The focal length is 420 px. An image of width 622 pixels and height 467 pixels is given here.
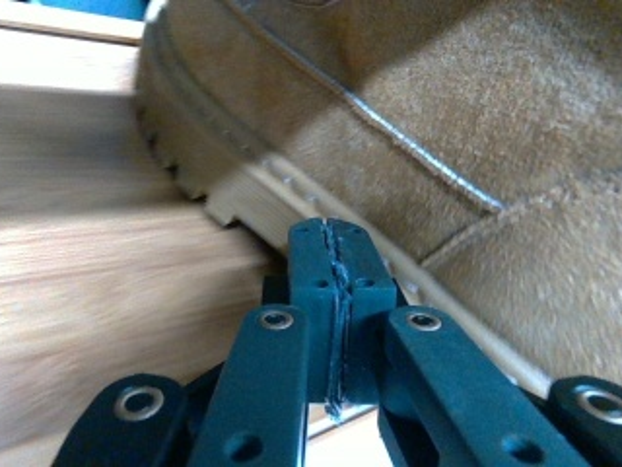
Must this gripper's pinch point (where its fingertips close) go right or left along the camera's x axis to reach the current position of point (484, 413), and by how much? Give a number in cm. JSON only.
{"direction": "right", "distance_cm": 1.8}

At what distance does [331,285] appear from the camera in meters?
0.082

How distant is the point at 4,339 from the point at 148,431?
0.242 ft

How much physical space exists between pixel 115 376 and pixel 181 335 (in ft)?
0.073

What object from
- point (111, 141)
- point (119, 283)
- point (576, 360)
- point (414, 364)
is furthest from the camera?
point (111, 141)

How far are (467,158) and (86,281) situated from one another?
4.67 inches

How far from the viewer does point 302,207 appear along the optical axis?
0.145m

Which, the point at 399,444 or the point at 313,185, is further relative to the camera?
the point at 313,185

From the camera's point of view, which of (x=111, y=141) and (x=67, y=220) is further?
(x=111, y=141)

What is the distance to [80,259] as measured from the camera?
124 millimetres

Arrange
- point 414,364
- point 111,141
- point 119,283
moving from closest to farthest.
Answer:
point 414,364, point 119,283, point 111,141

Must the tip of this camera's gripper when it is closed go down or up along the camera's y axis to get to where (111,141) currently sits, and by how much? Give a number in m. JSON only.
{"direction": "up", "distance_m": 0.046}

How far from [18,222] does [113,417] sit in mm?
99

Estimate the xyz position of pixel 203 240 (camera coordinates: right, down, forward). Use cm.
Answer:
(-4.0, 0.3, 15.5)

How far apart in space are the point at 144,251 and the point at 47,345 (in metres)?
0.043

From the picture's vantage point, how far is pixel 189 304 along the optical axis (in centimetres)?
13.3

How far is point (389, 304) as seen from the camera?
8.2cm

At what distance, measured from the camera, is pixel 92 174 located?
15.2 centimetres

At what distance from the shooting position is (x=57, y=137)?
15.6cm

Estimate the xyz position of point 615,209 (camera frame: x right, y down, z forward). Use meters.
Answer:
(0.080, -0.006, 0.114)

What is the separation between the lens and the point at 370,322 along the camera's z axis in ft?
0.271

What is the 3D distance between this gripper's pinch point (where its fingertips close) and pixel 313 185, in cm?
4.3

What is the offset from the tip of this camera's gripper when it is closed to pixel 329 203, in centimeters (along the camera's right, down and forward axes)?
(0.2, -1.8, 3.1)

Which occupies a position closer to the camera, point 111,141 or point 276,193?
point 276,193

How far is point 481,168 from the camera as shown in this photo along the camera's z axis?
12.8 cm

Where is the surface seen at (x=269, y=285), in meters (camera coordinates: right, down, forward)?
(-0.009, 0.011, 0.091)
